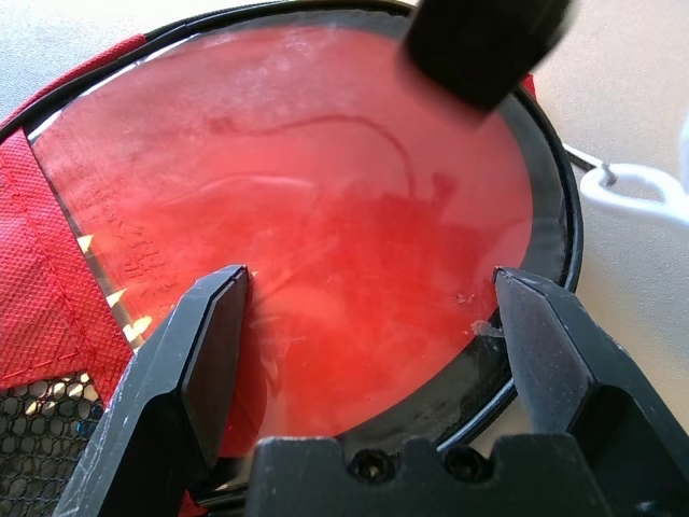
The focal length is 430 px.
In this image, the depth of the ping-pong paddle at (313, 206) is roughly 0.132 metres.
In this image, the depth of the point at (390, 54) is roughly 0.163 metres.
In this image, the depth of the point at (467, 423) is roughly 0.110 metres.
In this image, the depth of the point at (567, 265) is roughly 0.132 metres.
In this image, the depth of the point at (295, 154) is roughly 0.139 metres.
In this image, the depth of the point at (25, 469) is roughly 0.092 metres.
